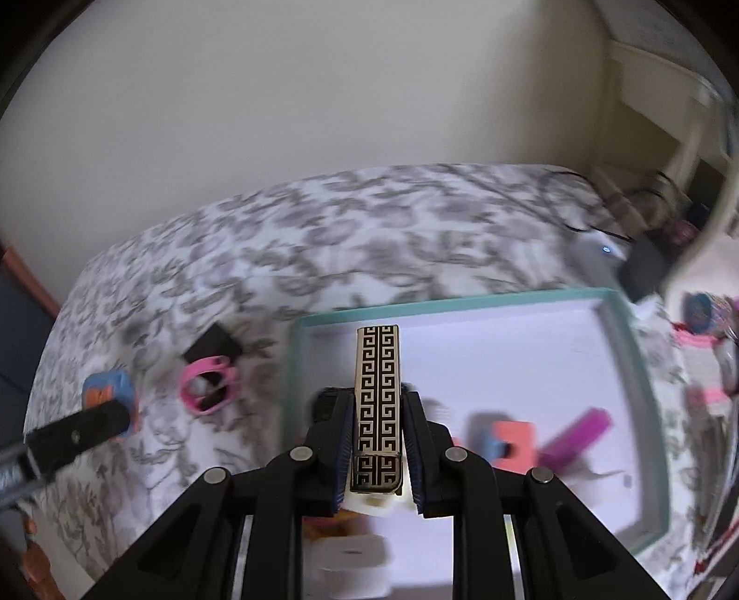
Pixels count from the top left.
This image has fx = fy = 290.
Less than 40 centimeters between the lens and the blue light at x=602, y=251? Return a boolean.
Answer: True
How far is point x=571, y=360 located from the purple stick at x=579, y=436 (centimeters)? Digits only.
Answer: 6.9
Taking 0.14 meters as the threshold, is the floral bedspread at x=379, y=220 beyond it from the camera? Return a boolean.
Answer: True
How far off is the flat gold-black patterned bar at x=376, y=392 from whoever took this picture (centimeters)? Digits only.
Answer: 12.0
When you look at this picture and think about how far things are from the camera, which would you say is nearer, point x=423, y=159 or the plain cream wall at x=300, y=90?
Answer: plain cream wall at x=300, y=90
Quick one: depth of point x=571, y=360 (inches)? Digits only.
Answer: 7.8
